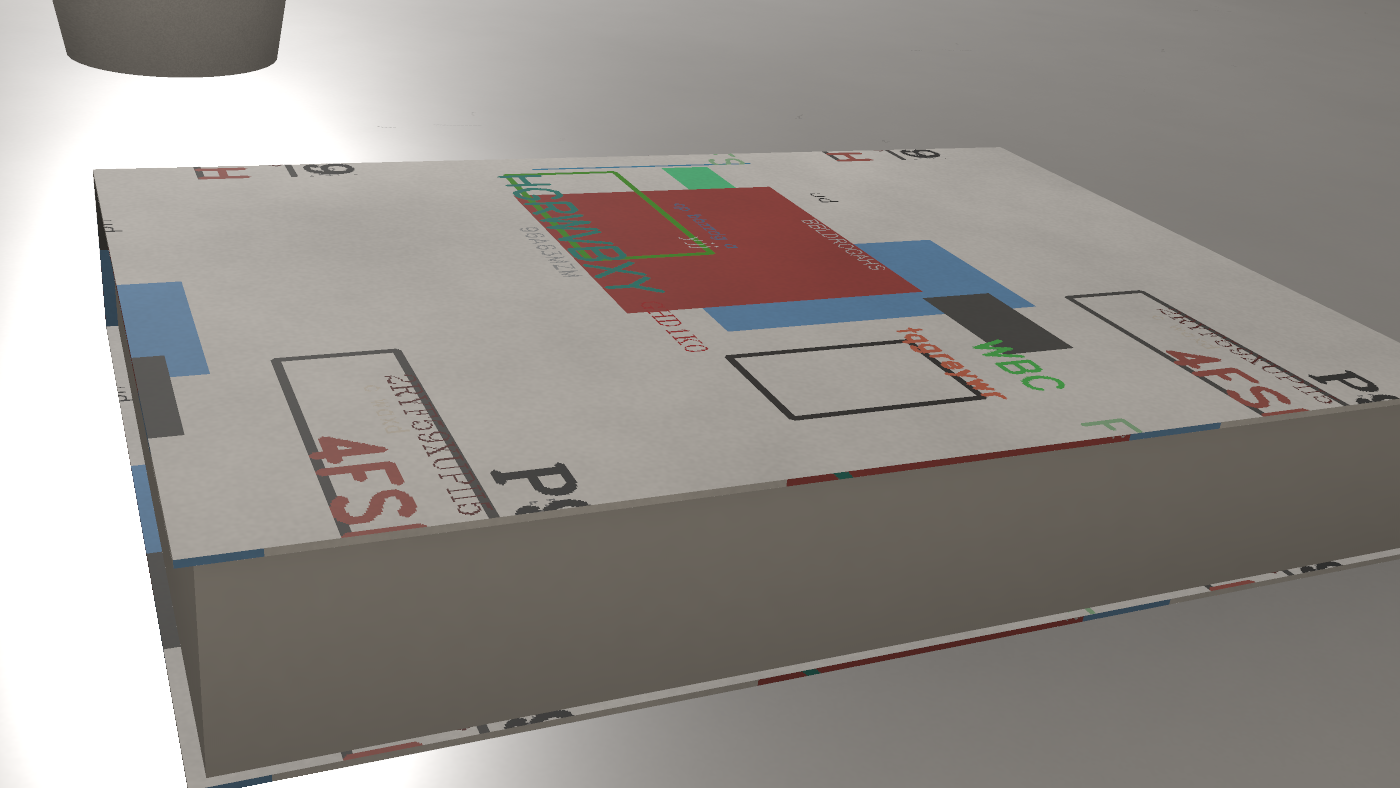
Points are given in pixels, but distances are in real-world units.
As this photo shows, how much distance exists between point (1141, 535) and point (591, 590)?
84mm

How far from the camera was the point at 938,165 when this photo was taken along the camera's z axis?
0.997ft

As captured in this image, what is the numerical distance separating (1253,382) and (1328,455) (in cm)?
1.6

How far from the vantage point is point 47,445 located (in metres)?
0.218

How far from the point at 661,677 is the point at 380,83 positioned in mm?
312

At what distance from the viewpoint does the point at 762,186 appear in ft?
0.908

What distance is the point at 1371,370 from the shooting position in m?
0.220

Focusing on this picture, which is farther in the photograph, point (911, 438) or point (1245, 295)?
point (1245, 295)

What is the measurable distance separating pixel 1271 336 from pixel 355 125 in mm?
261

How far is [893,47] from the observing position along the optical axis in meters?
0.580

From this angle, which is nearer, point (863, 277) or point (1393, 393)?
point (1393, 393)

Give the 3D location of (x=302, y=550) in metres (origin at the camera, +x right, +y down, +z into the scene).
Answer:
(-0.041, 0.016, 0.146)

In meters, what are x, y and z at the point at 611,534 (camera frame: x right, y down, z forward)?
(-0.010, 0.016, 0.163)

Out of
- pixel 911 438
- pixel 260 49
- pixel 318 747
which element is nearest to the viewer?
pixel 318 747

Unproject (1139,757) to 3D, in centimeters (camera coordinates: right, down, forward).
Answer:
(5.5, 4.5, 17.6)

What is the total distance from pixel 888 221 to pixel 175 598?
0.478 feet

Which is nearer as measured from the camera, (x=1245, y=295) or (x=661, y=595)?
(x=661, y=595)

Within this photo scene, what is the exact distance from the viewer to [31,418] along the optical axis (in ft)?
0.739

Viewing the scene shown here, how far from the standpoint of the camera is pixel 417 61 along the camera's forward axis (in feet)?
1.553

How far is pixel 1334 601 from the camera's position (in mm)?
215

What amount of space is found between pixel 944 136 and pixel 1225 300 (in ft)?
0.724

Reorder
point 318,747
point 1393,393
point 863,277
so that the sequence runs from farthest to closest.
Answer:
1. point 863,277
2. point 1393,393
3. point 318,747

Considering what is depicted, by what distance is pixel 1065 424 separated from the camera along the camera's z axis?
0.624 ft
